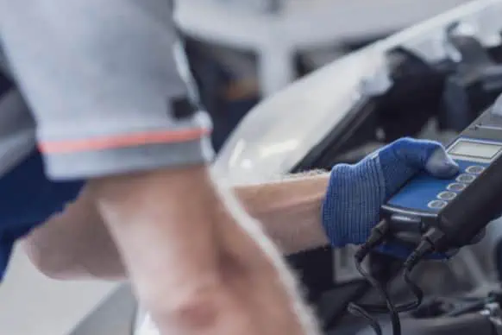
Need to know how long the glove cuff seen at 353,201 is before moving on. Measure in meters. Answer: 0.08
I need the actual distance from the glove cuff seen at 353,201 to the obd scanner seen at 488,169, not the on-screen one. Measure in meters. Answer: 0.15
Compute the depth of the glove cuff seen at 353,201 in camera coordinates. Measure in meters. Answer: 1.30
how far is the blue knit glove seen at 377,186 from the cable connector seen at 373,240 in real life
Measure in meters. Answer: 0.07
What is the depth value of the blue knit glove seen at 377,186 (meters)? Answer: 1.28
